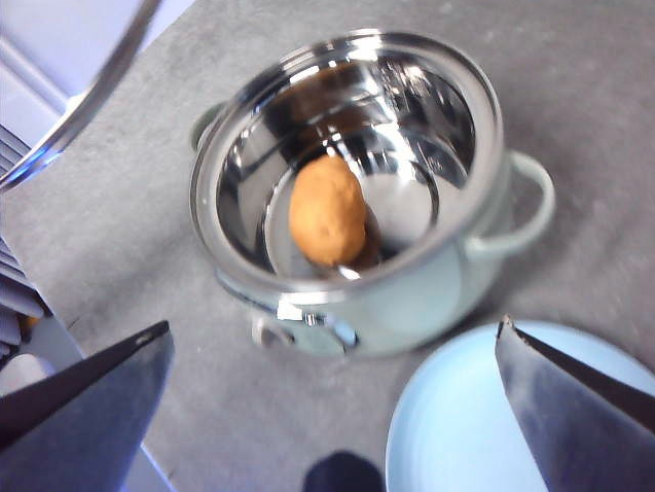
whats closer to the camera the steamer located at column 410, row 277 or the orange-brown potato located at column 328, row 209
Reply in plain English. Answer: The nearer one is the steamer.
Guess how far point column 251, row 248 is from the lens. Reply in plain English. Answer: Estimated at 39.1 cm.
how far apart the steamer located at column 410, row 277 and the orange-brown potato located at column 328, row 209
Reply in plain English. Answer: I'd say 10.3 cm.
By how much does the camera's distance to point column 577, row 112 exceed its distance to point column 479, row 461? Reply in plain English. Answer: Estimated 11.0 cm.
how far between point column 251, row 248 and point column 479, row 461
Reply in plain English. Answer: Roughly 23.8 cm in a straight line.
